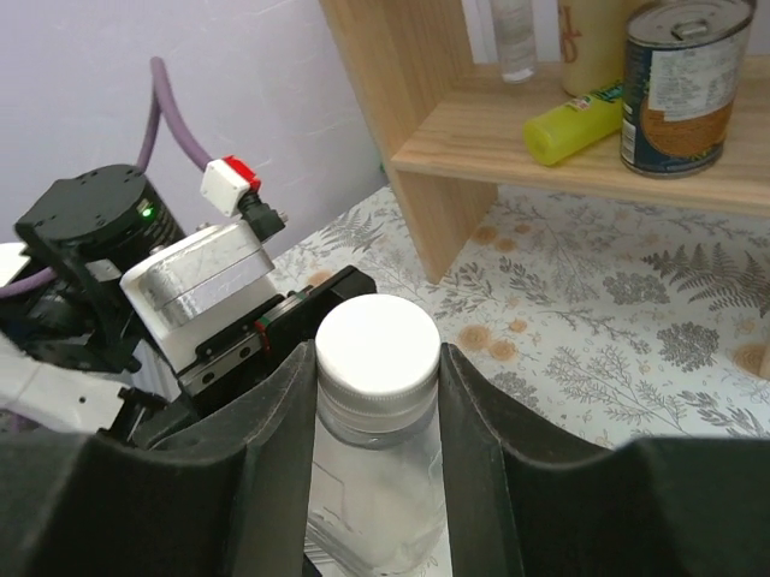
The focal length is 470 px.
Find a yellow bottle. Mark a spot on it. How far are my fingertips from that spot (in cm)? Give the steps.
Where the fingertips would meet: at (381, 354), depth ≈ 14.9 cm
Yellow bottle: at (562, 131), depth ≈ 40.0 cm
Forward = object depth - fingertip depth = 40.0 - 14.9 = 25.1 cm
Right of the fingertips ≈ 15.2 cm
Down from the fingertips ≈ -15.7 cm
Straight-line distance = √(forward² + right² + down²) = √(25.1² + 15.2² + (-15.7)²) = 33.3 cm
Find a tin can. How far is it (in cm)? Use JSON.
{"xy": [686, 47], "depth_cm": 29.5}
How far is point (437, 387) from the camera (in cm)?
13.8
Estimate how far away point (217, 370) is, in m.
0.209
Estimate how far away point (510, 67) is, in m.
0.527
